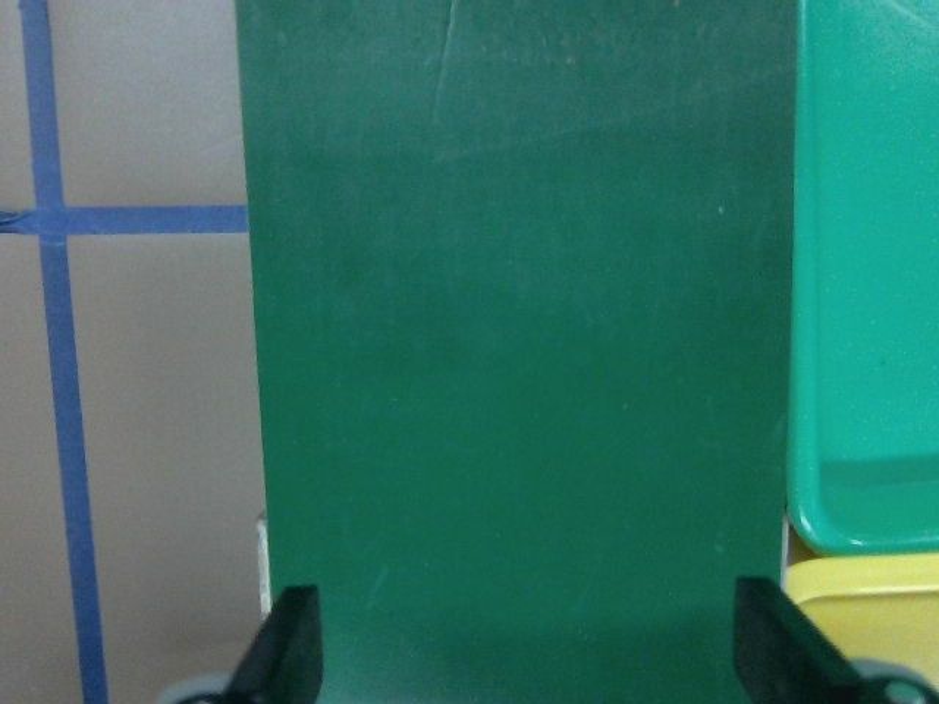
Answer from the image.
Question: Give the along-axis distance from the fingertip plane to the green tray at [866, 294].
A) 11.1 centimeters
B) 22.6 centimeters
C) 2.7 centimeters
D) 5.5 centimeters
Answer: A

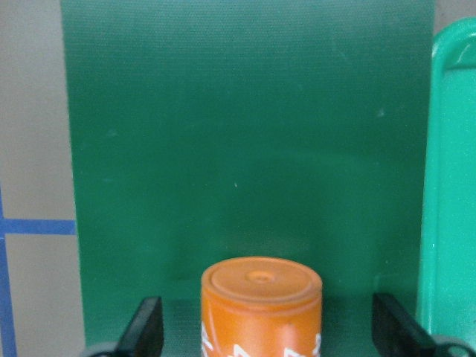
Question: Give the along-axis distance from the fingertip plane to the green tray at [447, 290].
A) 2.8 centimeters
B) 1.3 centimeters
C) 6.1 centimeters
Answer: C

